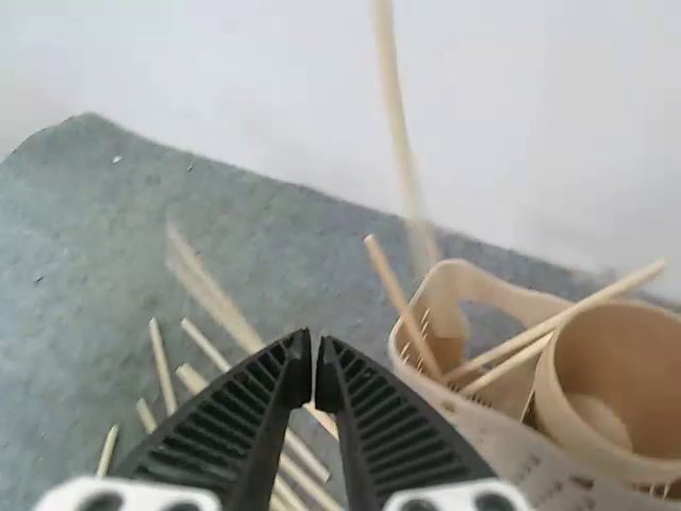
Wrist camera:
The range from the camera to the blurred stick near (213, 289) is 47.9 cm.
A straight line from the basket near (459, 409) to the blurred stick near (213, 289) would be 31.0 cm long.
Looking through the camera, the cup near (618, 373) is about 24.8 cm away.
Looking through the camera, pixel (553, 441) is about 22.1 cm away.
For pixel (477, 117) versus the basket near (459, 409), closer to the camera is the basket near (459, 409).
